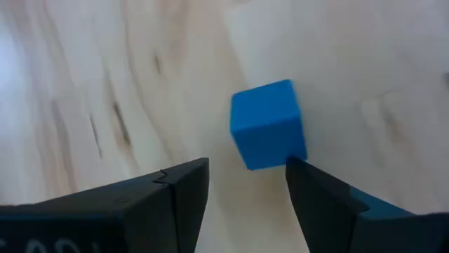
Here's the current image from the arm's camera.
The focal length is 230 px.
Is the blue cube at (265, 112) positioned less than 10mm from the arm's fingertips? Reply YES or NO. -> NO
